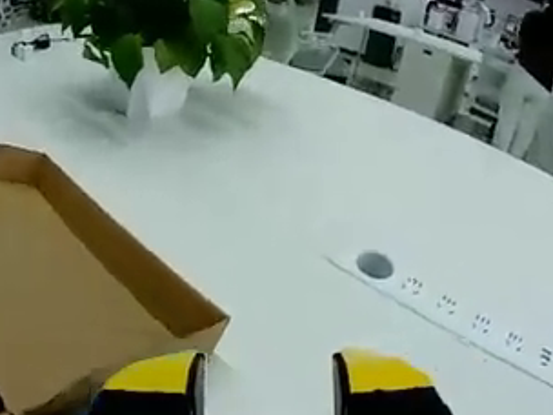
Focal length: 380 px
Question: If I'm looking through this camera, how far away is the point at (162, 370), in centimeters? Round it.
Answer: I'd say 9 cm.

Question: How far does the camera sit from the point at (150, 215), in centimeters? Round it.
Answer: 40 cm or so.

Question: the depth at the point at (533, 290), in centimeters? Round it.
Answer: It's roughly 38 cm from the lens.

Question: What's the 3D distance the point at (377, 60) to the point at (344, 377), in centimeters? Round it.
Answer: Roughly 475 cm in a straight line.

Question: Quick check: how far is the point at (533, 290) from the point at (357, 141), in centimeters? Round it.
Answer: I'd say 39 cm.

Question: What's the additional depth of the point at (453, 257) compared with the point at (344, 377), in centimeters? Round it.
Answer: The point at (453, 257) is 32 cm farther back.

